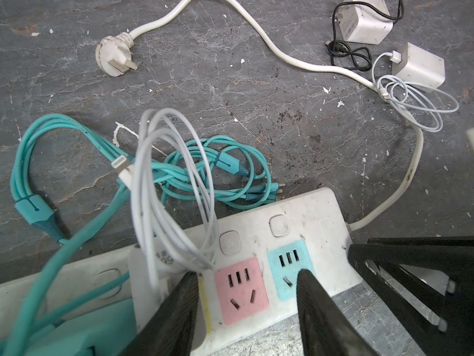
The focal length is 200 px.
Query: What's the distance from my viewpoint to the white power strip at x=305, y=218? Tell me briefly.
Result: Close to 171 millimetres.
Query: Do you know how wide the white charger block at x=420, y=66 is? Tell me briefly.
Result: Around 63 millimetres across.
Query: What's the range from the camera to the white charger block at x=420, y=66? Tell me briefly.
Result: It's roughly 269 millimetres from the lens.
